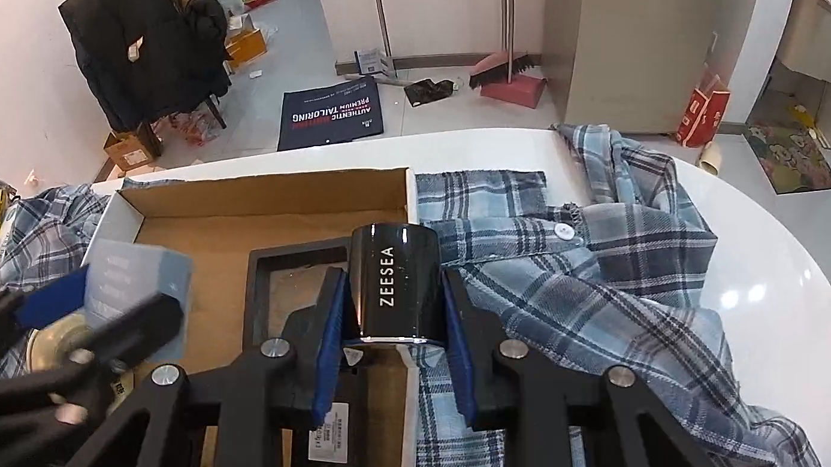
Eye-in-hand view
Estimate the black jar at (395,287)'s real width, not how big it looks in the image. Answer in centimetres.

2.8

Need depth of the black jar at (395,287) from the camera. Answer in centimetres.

10.7

